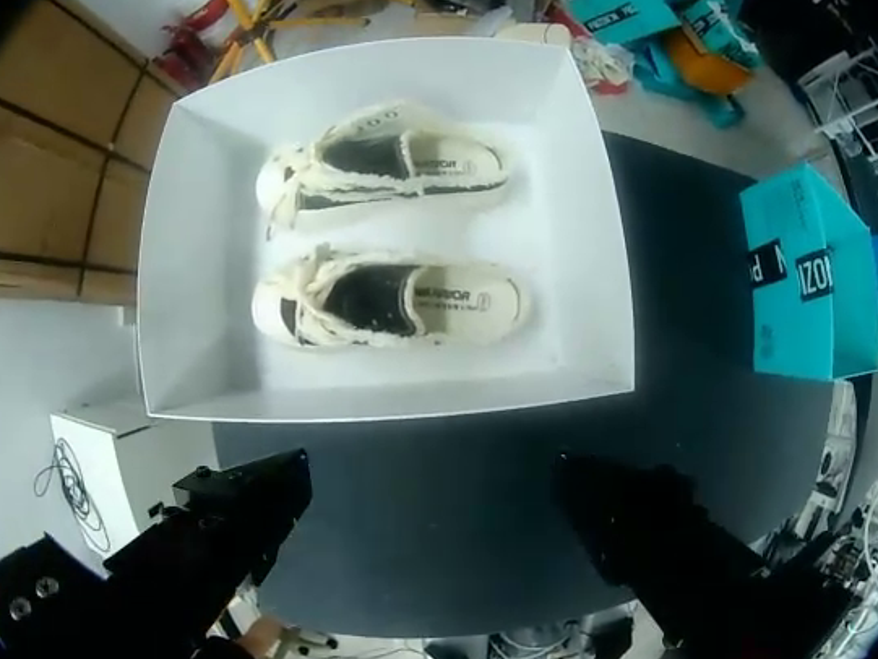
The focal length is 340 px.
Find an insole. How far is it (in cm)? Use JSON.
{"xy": [466, 302], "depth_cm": 31.8}
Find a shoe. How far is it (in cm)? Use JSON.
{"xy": [331, 299], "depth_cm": 27.7}
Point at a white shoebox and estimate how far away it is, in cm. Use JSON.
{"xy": [210, 367], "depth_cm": 30.8}
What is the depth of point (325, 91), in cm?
24.9
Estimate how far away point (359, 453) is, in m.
0.347
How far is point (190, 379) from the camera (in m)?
0.274
